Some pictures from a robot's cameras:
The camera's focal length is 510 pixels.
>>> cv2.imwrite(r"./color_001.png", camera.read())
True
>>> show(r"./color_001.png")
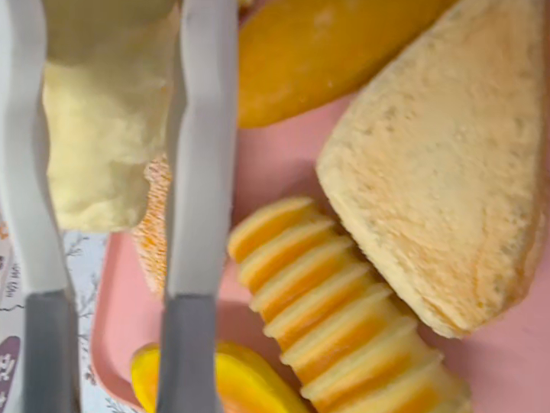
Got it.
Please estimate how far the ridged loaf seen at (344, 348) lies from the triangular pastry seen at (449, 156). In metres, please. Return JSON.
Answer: {"estimate_m": 0.096}
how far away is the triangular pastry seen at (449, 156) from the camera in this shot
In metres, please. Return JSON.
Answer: {"estimate_m": 0.266}
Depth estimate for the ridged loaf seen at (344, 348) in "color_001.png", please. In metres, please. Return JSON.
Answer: {"estimate_m": 0.272}
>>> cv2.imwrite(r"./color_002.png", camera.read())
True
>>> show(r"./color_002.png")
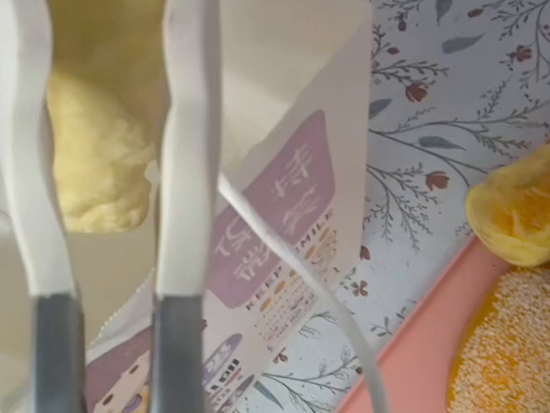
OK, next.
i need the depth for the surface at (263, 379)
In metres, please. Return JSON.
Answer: {"estimate_m": 0.403}
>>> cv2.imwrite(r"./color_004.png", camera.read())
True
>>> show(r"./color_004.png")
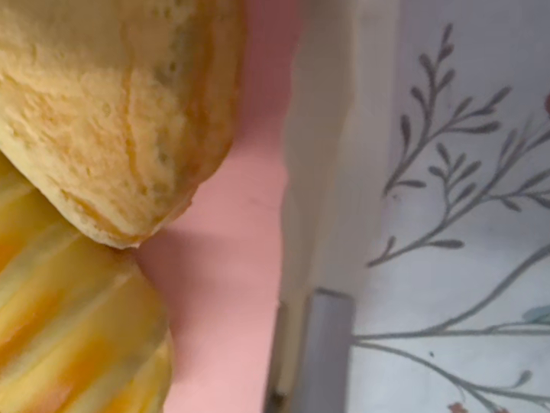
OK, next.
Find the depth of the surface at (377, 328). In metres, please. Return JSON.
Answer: {"estimate_m": 0.155}
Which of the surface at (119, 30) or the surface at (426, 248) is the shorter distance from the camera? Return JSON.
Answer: {"estimate": "surface at (119, 30)"}
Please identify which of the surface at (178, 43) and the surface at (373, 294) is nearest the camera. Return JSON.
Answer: {"estimate": "surface at (178, 43)"}
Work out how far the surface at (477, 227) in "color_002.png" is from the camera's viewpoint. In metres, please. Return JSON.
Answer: {"estimate_m": 0.388}
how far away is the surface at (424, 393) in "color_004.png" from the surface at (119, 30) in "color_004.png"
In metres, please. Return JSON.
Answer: {"estimate_m": 0.120}
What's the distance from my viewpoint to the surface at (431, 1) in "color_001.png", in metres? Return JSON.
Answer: {"estimate_m": 0.279}
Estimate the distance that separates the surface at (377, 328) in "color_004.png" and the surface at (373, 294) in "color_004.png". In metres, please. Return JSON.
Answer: {"estimate_m": 0.009}
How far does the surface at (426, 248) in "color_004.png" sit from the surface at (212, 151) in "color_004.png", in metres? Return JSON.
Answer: {"estimate_m": 0.063}
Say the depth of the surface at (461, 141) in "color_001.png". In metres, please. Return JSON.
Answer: {"estimate_m": 0.264}
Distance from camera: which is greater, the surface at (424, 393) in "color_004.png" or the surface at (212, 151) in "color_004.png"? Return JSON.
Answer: {"estimate": "surface at (424, 393) in \"color_004.png\""}
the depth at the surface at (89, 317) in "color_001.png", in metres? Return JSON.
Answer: {"estimate_m": 0.364}
